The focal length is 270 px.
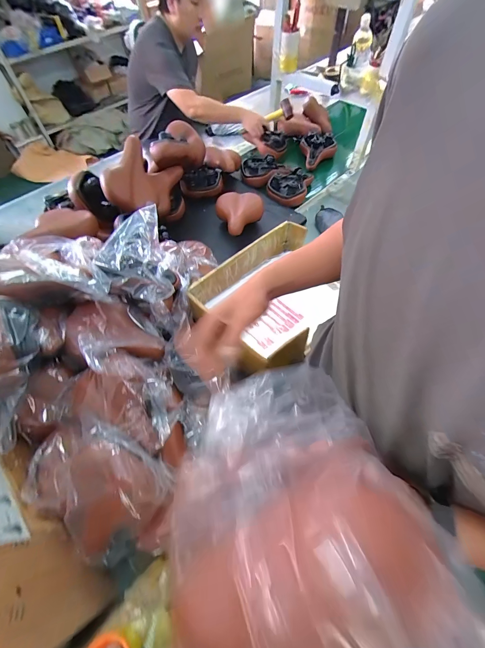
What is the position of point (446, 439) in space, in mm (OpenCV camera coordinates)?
(169, 96, 225)

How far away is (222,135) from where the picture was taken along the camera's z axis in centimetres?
162.6

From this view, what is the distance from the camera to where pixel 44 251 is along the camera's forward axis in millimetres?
673

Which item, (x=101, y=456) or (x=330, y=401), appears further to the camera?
(x=101, y=456)

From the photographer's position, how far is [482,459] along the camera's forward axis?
8.22 inches

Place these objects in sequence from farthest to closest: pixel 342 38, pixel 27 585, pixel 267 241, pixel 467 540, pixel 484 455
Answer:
pixel 342 38 → pixel 267 241 → pixel 27 585 → pixel 467 540 → pixel 484 455

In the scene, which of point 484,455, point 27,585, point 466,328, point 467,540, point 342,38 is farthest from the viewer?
point 342,38

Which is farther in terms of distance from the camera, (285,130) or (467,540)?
(285,130)

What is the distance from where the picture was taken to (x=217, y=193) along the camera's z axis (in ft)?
4.108

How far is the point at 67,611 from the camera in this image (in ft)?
1.427

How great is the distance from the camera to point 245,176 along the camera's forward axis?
1.275 metres

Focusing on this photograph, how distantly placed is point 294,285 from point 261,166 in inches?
42.06

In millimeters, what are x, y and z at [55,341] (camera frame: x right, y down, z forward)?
(-432, 40, 625)

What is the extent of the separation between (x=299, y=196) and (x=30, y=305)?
106.8 centimetres

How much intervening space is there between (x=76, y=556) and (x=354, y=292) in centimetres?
69.6

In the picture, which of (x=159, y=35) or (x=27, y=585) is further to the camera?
(x=159, y=35)

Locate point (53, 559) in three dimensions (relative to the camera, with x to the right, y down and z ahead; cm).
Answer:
(-33.9, 42.2, 48.5)

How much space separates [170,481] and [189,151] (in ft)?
3.798

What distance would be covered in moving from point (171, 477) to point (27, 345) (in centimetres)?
41.5

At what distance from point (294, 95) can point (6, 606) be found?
2603 mm

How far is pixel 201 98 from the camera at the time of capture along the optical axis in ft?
4.176

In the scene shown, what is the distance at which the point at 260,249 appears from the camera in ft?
2.752

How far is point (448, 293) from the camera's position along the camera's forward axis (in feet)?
0.624
